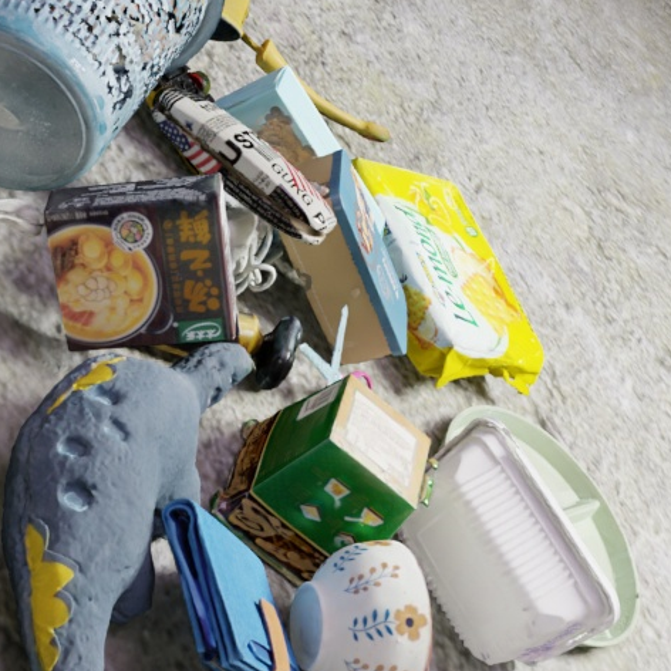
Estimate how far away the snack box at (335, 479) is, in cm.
91.3
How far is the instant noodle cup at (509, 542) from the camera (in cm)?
96.1
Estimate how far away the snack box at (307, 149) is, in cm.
111.3
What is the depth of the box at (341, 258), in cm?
107.2
